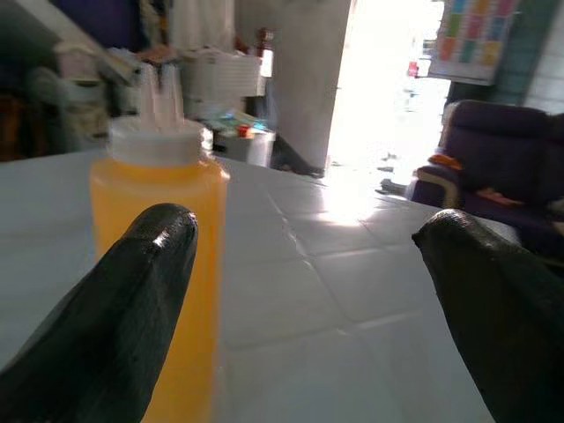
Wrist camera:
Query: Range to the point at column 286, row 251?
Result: 15.9 inches.
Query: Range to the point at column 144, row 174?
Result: 5.4 inches.
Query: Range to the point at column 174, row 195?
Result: 5.5 inches.
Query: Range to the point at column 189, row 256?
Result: 3.7 inches.
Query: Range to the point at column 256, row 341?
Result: 10.5 inches.
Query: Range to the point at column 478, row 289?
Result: 3.0 inches.
